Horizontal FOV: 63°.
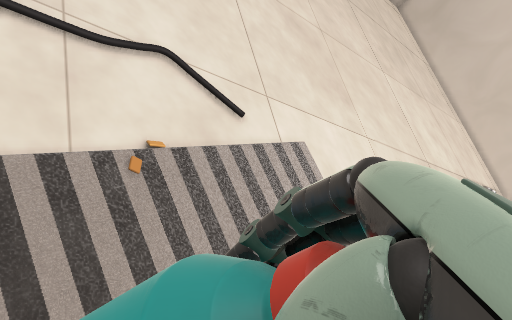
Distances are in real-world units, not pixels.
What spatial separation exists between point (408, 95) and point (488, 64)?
3.270 ft

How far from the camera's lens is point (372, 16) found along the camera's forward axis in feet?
7.935

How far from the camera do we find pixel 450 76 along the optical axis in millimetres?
2846

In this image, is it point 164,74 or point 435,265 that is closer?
point 435,265

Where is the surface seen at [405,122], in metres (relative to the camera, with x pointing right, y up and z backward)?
(0.648, 0.163, -1.805)

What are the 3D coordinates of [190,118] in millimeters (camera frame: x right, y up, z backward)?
(-123, 78, -785)

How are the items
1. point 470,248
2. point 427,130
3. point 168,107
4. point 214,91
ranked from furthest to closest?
point 427,130, point 214,91, point 168,107, point 470,248

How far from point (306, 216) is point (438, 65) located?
3126 mm

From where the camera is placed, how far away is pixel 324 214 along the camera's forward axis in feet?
0.443

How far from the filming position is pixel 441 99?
265.2cm

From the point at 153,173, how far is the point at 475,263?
607 millimetres

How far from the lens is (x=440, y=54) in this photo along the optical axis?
2922 mm

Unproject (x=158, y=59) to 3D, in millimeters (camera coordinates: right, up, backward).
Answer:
(-189, 194, -805)

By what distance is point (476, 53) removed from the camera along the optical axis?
9.030 ft

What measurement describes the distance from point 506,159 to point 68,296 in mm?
2692

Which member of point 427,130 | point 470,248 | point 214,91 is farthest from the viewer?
point 427,130

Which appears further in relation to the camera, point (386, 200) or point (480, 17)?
point (480, 17)

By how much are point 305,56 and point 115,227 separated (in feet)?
3.214

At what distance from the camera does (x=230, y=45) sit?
1.037 m

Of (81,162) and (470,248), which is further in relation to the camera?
(81,162)

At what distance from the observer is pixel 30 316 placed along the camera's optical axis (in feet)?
1.404

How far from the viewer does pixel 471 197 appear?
3.13 inches

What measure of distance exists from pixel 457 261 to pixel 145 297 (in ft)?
0.310
